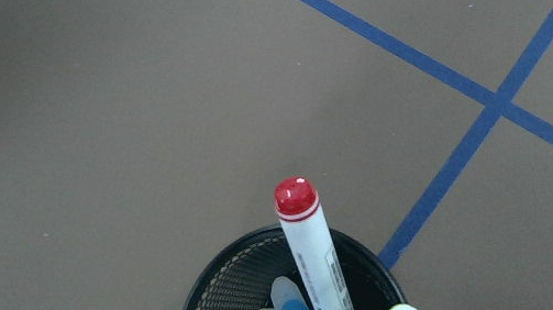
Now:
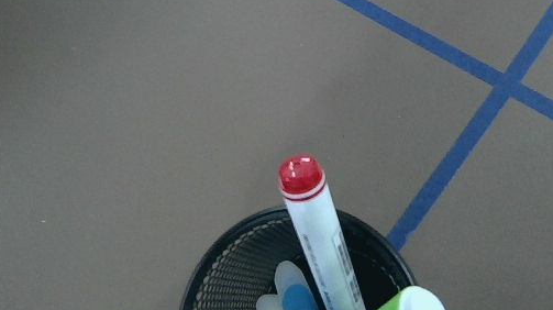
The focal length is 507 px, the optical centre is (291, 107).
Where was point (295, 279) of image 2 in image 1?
[290, 295]
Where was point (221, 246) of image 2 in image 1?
[219, 263]
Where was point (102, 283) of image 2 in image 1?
[103, 295]
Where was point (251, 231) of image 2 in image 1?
[248, 248]
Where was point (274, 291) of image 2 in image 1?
[270, 306]
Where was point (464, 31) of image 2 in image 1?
[457, 51]
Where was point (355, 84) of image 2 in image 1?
[351, 102]
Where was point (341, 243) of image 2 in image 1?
[334, 261]
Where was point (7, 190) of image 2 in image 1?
[10, 204]
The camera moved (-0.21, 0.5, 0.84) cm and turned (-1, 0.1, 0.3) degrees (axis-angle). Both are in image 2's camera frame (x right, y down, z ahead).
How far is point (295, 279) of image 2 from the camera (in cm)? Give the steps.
Match in image 1: (290, 295)
Lens distortion: small
Without the rotation = (290, 295) rotated by (1, -0.1, -0.3) degrees = (290, 285)
Shift in y = 285 - 279 = 6 px, too small to triangulate
Estimated depth: about 22.7 cm
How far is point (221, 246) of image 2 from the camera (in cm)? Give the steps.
Match in image 1: (219, 263)
Lens distortion: small
Without the rotation = (219, 263) rotated by (1, -0.1, -0.3) degrees = (219, 254)
Shift in y = 254 - 246 = 8 px, too small to triangulate
Estimated depth: about 21.9 cm
